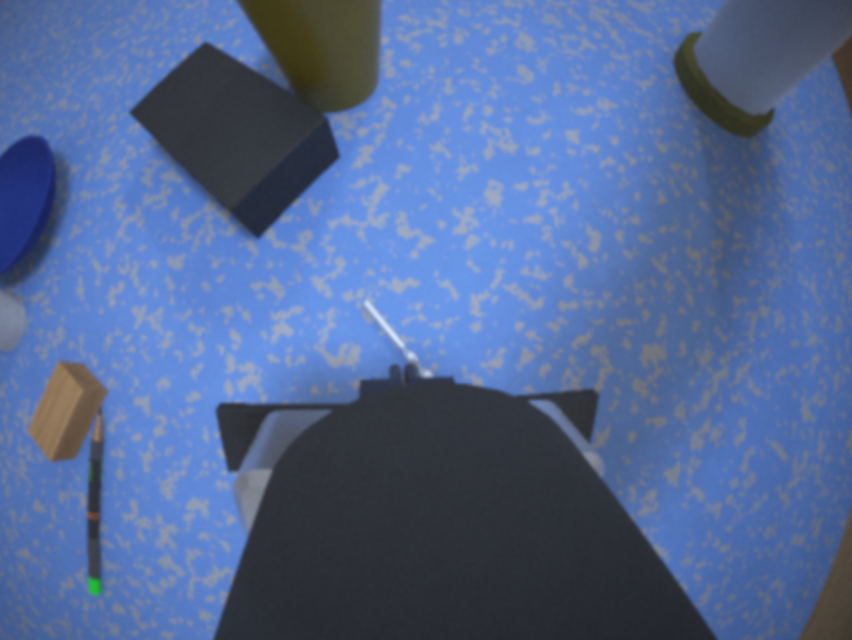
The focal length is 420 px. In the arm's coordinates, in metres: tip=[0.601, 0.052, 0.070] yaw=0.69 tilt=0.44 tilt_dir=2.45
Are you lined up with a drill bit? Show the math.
Drill bit: at (395, 338)
Going straight down, the gripper lands at: (403, 374)
Error right in the image ≈ -0.004 m
Error up in the image ≈ 0.017 m
Image right, in the arm's axes = (cos(yaw), sin(yaw)) = (cos(0.69), sin(0.69)) = (0.771, 0.637)
Image up, in the arm's axes = (-sin(yaw), cos(yaw)) = (-0.637, 0.771)
Move = error right × image right + error up × image up = -0.004 × (0.771, 0.637) + 0.017 × (-0.637, 0.771) = (-0.014, 0.011) m
New position = tip + move = (0.601, 0.052) + (-0.014, 0.011) = (0.587, 0.063) m
Distance to move = √((-0.014)² + 0.011²) = 0.018 m
Lined up (within 0.02 m)? 0.018 < 0.02, so yes
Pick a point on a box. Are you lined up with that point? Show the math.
Box: at (238, 135)
Going straight down, the gripper lands at: (403, 374)
Error right in the image ≈ -0.075 m
Error up in the image ≈ 0.115 m
Image right, in the arm's axes = (cos(yaw), sin(yaw)) = (cos(0.69), sin(0.69)) = (0.771, 0.637)
Image up, in the arm's axes = (-sin(yaw), cos(yaw)) = (-0.637, 0.771)
Move = error right × image right + error up × image up = -0.075 × (0.771, 0.637) + 0.115 × (-0.637, 0.771) = (-0.131, 0.041) m
New position = tip + move = (0.601, 0.052) + (-0.131, 0.041) = (0.470, 0.093) m
Distance to move = √((-0.131)² + 0.041²) = 0.137 m
Lined up (within 0.02 m)? 0.137 ≥ 0.02, so no
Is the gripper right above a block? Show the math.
Block: at (66, 411)
Going straight down, the gripper lands at: (403, 374)
Error right in the image ≈ -0.187 m
Error up in the image ≈ -0.023 m
Image right, in the arm's axes = (cos(yaw), sin(yaw)) = (cos(0.69), sin(0.69)) = (0.771, 0.637)
Image up, in the arm's axes = (-sin(yaw), cos(yaw)) = (-0.637, 0.771)
Move = error right × image right + error up × image up = -0.187 × (0.771, 0.637) + (-0.023) × (-0.637, 0.771) = (-0.130, -0.137) m
New position = tip + move = (0.601, 0.052) + (-0.130, -0.137) = (0.471, -0.085) m
Distance to move = √((-0.130)² + (-0.137)²) = 0.189 m
Lined up (within 0.02 m)? 0.189 ≥ 0.02, so no
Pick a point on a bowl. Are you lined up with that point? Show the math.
Bowl: at (10, 207)
Going straight down, the gripper lands at: (403, 374)
Error right in the image ≈ -0.309 m
Error up in the image ≈ 0.128 m
Image right, in the arm's axes = (cos(yaw), sin(yaw)) = (cos(0.69), sin(0.69)) = (0.771, 0.637)
Image up, in the arm's axes = (-sin(yaw), cos(yaw)) = (-0.637, 0.771)
Move = error right × image right + error up × image up = -0.309 × (0.771, 0.637) + 0.128 × (-0.637, 0.771) = (-0.320, -0.098) m
New position = tip + move = (0.601, 0.052) + (-0.320, -0.098) = (0.281, -0.046) m
Distance to move = √((-0.320)² + (-0.098)²) = 0.335 m
Lined up (within 0.02 m)? 0.335 ≥ 0.02, so no
